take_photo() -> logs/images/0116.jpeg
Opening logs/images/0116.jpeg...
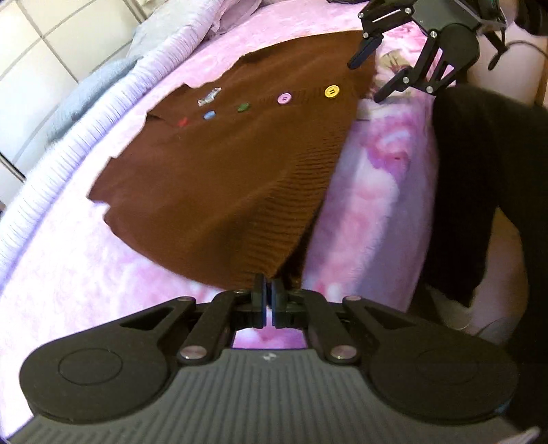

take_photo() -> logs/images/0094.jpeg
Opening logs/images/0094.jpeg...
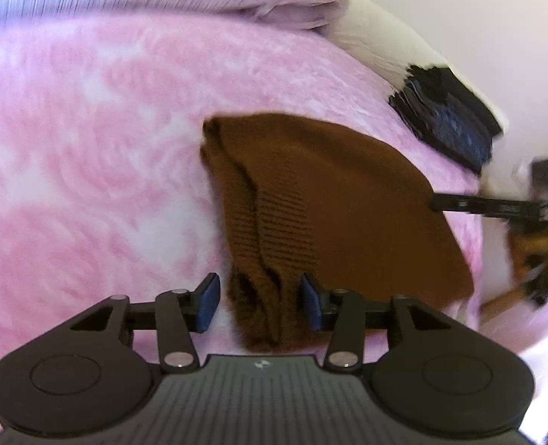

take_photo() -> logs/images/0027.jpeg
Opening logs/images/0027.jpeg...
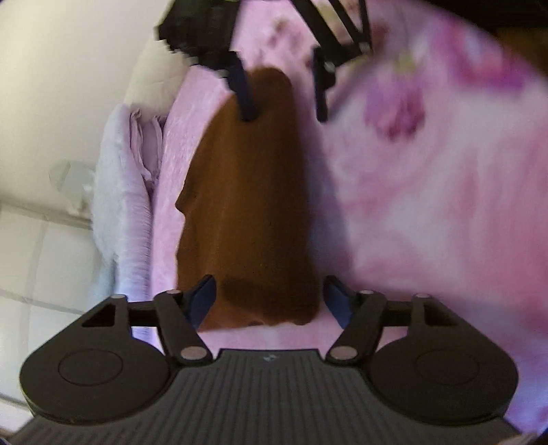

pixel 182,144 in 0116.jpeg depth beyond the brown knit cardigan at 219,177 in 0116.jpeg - 8.4 centimetres
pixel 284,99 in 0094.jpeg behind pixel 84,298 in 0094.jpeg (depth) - 25.6 centimetres
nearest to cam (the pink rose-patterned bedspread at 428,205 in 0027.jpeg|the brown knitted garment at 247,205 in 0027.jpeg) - The pink rose-patterned bedspread
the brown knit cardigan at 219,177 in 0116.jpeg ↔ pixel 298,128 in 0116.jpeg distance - 10.2 centimetres
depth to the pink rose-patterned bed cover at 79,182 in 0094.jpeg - 16.4 centimetres
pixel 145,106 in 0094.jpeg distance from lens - 24.4 centimetres
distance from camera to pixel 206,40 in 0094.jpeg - 41.6 centimetres
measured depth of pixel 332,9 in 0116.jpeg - 59.4 centimetres
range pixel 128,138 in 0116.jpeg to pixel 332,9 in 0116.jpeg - 73.0 centimetres
